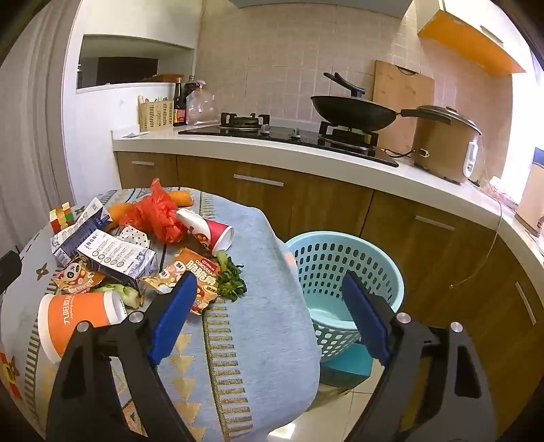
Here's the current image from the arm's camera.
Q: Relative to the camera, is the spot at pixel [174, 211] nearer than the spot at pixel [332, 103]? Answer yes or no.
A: yes
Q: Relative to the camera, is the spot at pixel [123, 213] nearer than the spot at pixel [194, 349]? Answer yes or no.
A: no
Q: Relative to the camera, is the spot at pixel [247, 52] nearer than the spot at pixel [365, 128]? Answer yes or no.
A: no
